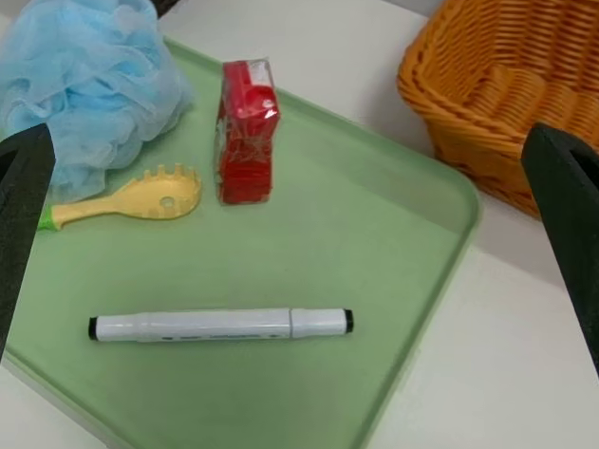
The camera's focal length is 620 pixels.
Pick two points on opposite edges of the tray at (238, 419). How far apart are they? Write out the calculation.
Physical size ≈ 21.9 cm
Edges: (87, 219), (399, 374)
Size in pixels = √((399 - 87)² + (374 - 219)²) = 348 px
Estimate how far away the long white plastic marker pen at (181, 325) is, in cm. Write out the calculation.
Physical size ≈ 15.1 cm
Edges: (88, 328), (352, 322)
Size in pixels = √((352 - 88)² + (328 - 322)²) = 264 px
Distance = focal length · physical size / size in pixels = 620 · 15.1 / 264 = 35.5 cm
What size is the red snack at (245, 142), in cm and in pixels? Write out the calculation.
Physical size ≈ 9.7 cm
Edges: (239, 203), (254, 59)
Size in pixels = √((254 - 239)² + (203 - 59)²) = 145 px
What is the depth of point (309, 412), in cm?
33.5
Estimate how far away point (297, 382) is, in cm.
34.5
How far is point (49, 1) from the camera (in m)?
0.385
